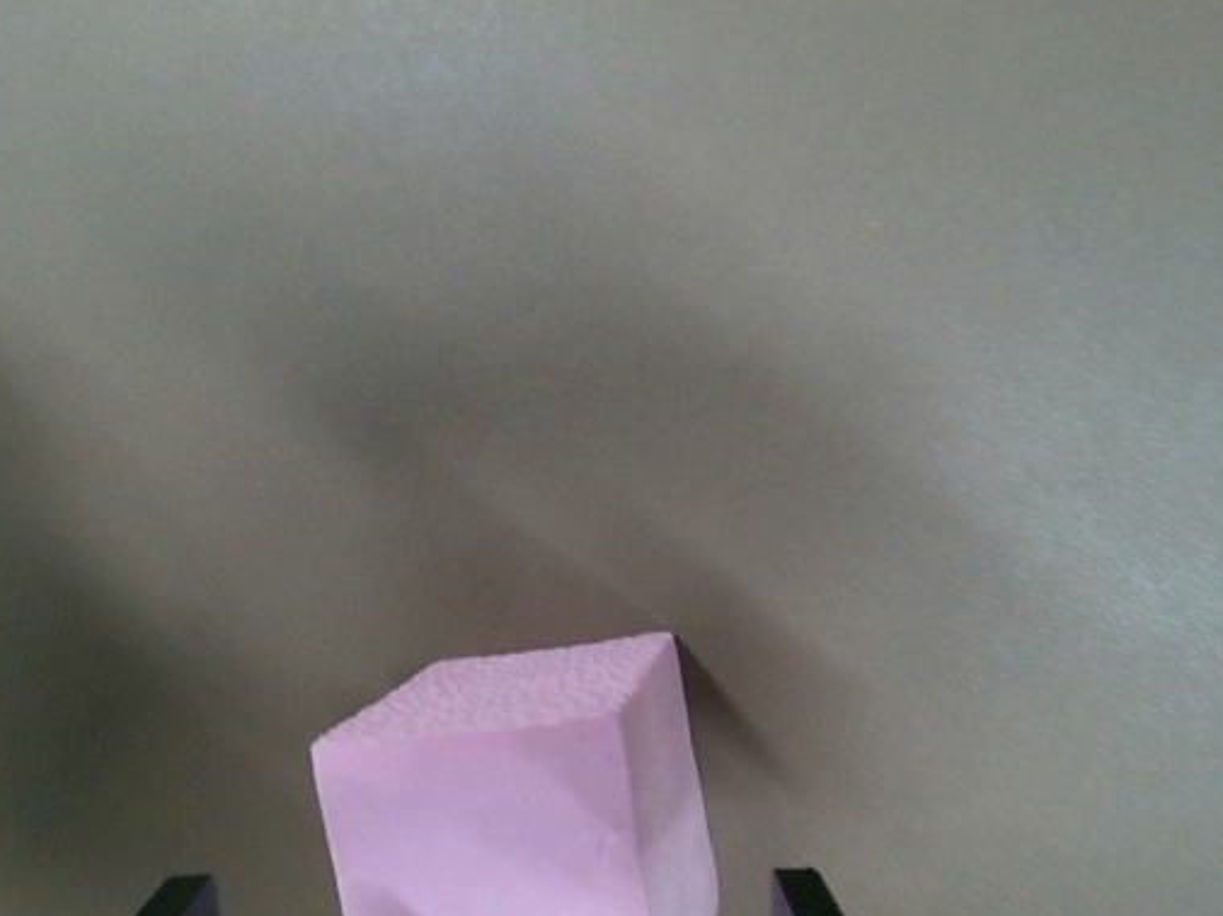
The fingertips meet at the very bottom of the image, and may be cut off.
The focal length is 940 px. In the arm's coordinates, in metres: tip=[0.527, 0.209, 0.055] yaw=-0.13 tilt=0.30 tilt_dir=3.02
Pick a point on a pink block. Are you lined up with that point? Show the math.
Pink block: pixel (514, 810)
Where the gripper would land: (498, 883)
Offset right in the picture ~ 0.007 m
Offset up in the picture ~ 0.018 m
Picture right, in the arm's axes = (cos(yaw), sin(yaw)) = (cos(-0.13), sin(-0.13)) = (0.992, -0.130)
Picture up, in the arm's axes = (-sin(yaw), cos(yaw)) = (0.130, 0.992)
Move = offset right * picture right + offset up * picture up = 0.007 * (0.992, -0.130) + 0.018 * (0.130, 0.992) = (0.009, 0.017) m
Goal = tip + move = (0.527, 0.209) + (0.009, 0.017) = (0.536, 0.226) m
Length of the move = sqrt(0.009**2 + 0.017**2) = 0.019 m
Lined up (within 0.02 m)? 0.019 < 0.02, so yes
